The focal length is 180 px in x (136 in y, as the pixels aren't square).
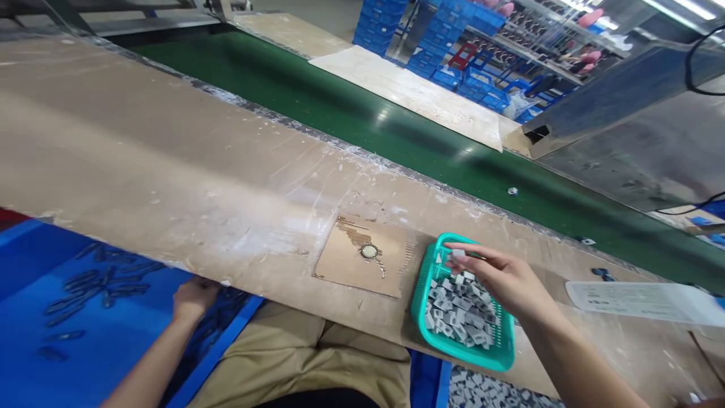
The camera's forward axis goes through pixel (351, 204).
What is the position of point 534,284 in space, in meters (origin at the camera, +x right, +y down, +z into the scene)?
(0.209, 0.122, 0.206)

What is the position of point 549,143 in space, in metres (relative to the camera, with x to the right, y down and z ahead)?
(0.786, -0.319, 0.716)

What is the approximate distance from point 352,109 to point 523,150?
761mm

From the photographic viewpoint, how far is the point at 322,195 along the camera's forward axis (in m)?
0.359

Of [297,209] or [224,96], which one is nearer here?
[297,209]

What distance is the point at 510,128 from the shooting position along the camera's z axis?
903 millimetres

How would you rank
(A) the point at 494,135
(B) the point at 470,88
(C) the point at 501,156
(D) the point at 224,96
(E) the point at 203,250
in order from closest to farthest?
(E) the point at 203,250
(D) the point at 224,96
(C) the point at 501,156
(A) the point at 494,135
(B) the point at 470,88

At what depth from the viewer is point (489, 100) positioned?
2513 mm

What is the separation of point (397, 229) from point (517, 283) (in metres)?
0.191

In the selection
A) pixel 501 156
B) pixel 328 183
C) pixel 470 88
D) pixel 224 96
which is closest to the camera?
pixel 328 183

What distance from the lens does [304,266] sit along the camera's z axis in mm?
282

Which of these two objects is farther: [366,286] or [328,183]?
[328,183]

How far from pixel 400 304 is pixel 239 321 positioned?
10.70 inches

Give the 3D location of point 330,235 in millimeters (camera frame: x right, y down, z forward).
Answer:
(-39, 74, 319)

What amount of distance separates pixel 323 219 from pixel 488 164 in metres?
0.614

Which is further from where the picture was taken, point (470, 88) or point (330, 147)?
point (470, 88)

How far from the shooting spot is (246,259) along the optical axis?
0.265 meters

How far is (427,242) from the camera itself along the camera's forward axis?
0.366 metres

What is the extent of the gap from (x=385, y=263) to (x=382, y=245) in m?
0.041

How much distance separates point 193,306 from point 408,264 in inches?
15.22

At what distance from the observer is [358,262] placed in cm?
30.3

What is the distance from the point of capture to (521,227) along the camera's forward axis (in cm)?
47.6

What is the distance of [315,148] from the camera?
41.4 cm
